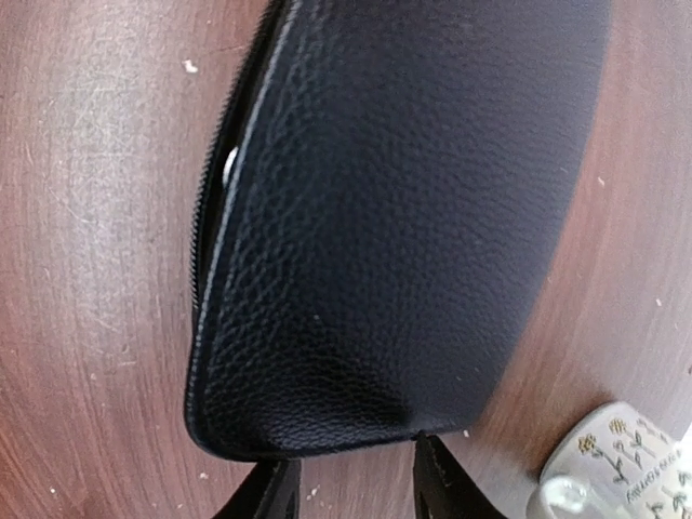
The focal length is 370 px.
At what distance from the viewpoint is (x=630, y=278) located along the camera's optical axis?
157mm

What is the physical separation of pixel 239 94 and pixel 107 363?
0.098m

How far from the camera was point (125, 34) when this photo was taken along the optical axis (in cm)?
7.7

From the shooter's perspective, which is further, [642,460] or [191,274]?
[642,460]

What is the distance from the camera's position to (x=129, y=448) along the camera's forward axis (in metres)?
0.114

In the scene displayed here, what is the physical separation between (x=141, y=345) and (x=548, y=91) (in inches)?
5.81

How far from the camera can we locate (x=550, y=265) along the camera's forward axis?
132 millimetres

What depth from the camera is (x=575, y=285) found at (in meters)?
0.145

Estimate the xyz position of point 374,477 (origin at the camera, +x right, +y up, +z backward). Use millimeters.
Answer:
(11, -101, -148)

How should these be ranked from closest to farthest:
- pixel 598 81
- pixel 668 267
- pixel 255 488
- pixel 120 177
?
pixel 255 488 → pixel 120 177 → pixel 598 81 → pixel 668 267

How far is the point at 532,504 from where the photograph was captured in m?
0.148

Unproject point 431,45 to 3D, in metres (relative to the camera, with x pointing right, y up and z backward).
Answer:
(0.016, 0.043, -0.065)

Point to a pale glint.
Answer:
(228, 168)

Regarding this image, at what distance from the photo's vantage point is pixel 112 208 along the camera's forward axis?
3.59 inches

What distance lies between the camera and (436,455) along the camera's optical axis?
0.077m

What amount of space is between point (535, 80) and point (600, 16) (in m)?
0.080

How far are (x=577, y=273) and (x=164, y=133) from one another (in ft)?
0.550

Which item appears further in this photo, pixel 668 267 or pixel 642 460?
pixel 668 267
